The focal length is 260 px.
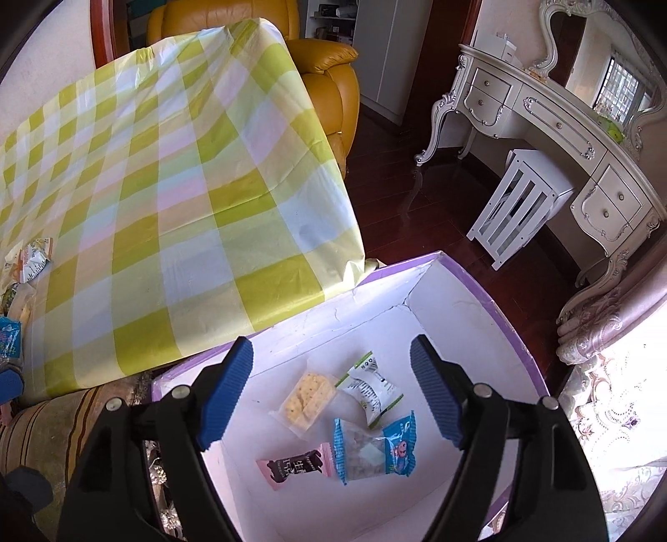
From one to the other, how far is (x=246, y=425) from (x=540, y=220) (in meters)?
1.062

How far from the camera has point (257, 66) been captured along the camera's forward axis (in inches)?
8.24

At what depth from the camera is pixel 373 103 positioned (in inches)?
68.12

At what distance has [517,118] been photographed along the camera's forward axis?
783mm

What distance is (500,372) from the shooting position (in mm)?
226

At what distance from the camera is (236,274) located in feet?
0.601

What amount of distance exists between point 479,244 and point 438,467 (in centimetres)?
110.2

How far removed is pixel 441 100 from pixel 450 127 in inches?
11.88

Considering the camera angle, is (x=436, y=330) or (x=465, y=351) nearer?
(x=465, y=351)

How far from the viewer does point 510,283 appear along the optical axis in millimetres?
981

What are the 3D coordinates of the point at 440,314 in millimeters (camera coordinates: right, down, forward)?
(130, 48, 290)

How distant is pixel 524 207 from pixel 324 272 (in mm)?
964

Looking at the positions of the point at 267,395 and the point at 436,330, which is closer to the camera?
the point at 267,395

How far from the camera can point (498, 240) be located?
0.935 m

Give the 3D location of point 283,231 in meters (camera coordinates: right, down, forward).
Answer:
(-0.041, -0.036, 0.209)

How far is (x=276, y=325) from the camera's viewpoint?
7.89 inches

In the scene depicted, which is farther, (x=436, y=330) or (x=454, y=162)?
(x=454, y=162)

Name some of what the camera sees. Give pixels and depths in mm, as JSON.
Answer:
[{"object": "box", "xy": [458, 323], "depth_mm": 268}, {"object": "pink bar", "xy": [294, 465], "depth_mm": 211}]
